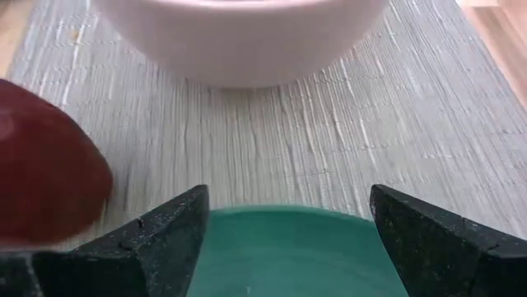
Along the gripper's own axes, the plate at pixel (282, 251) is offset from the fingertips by 0.001 meters left, 0.040 meters down and 0.015 meters forward.
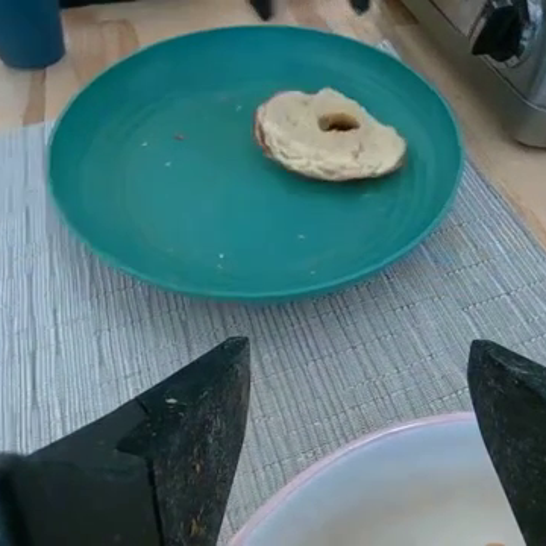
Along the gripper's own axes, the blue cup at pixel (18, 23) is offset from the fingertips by 0.250 meters left, 0.108 meters up and 0.336 meters forward.
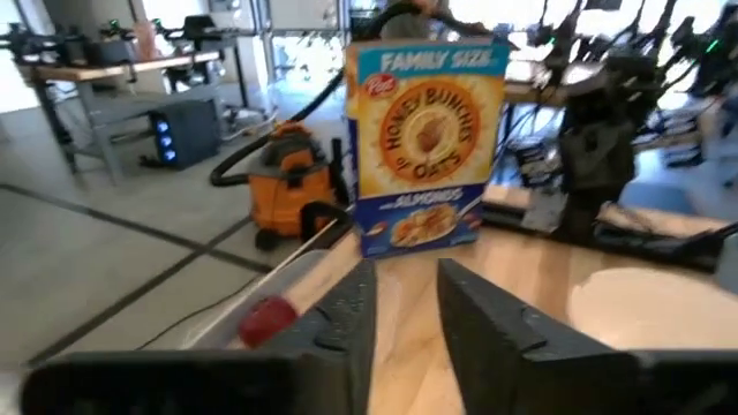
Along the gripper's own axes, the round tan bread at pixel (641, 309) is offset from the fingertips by 0.286 meters right, 0.186 meters down and 0.251 meters forward.
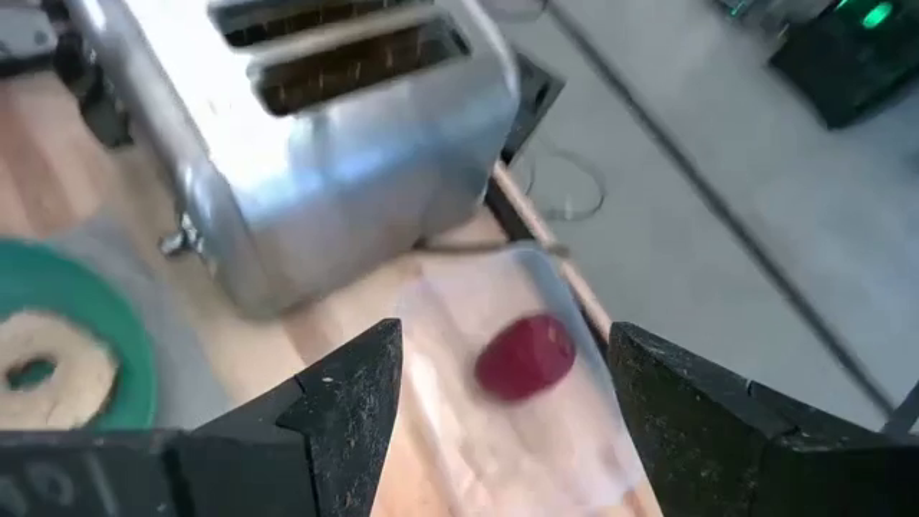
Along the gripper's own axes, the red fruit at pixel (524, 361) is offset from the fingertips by 0.033 meters right, 0.144 meters down and 0.217 meters forward.
